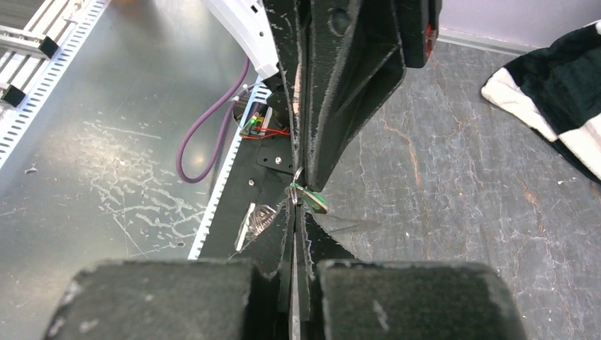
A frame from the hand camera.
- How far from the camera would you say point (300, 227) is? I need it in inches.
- ~4.2 in.
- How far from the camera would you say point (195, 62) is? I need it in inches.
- ~21.4 in.
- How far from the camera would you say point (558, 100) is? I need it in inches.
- ~18.7 in.
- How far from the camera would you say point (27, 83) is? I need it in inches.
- ~20.8 in.
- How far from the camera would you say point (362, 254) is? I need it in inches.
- ~16.9 in.
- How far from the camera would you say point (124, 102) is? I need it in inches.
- ~20.3 in.
